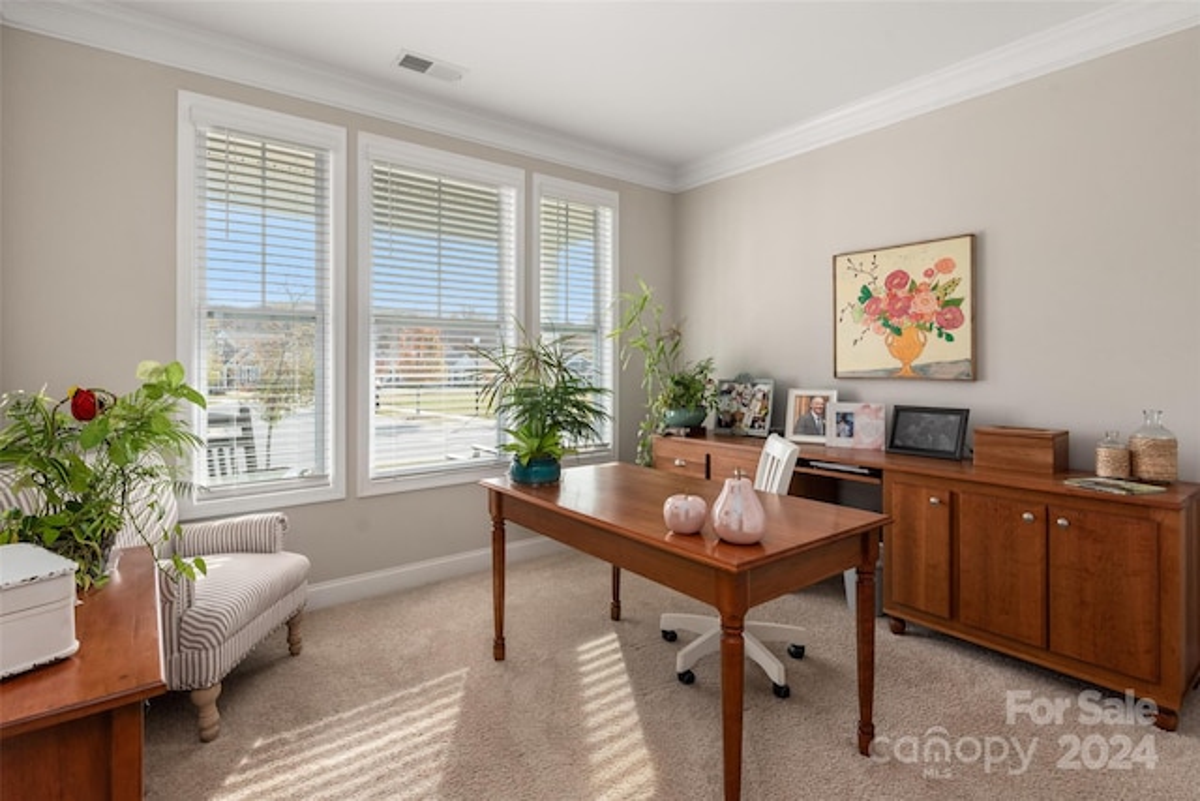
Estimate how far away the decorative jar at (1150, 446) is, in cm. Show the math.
Edge pixels: (1151, 409), (1153, 482)
Actual span ≈ 28.8 cm
Apparent span = √((1153 − 1151)² + (482 − 409)²) = 73 px
Focal length ≈ 620 px
Distance from the camera = focal length × actual span / apparent span = 620 × 28.8 / 73 = 244.6 cm
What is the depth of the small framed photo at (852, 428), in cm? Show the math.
Edge pixels: (826, 425), (885, 425)
Actual span ≈ 32.9 cm
Apparent span = 885 − 826 = 59 px
Distance from the camera = focal length × actual span / apparent span = 620 × 32.9 / 59 = 345.7 cm
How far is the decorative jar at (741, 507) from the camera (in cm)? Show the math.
Edge pixels: (738, 470), (738, 545)
Actual span ≈ 20.7 cm
Apparent span = 545 − 470 = 75 px
Distance from the camera = focal length × actual span / apparent span = 620 × 20.7 / 75 = 171.1 cm
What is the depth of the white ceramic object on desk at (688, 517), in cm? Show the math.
Edge pixels: (662, 514), (707, 514)
Actual span ≈ 13.3 cm
Apparent span = 707 − 662 = 45 px
Distance from the camera = focal length × actual span / apparent span = 620 × 13.3 / 45 = 183.2 cm
